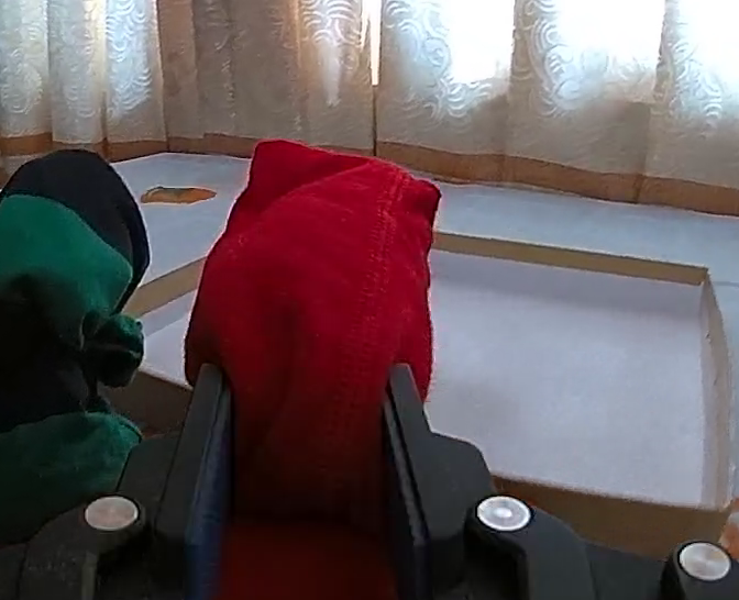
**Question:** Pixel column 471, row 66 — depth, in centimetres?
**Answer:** 69.1 cm

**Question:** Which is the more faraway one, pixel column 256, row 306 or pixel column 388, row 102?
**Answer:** Pixel column 388, row 102

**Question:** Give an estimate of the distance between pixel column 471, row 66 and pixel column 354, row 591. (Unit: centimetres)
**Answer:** 66.6 cm

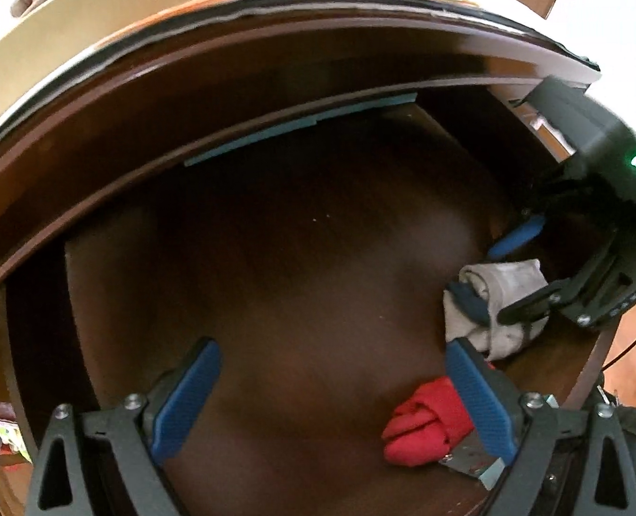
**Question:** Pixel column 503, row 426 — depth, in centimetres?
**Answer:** 5.3 cm

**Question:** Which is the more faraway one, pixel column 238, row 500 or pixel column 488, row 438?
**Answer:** Pixel column 238, row 500

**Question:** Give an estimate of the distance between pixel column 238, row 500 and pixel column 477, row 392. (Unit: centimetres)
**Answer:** 13.7 cm

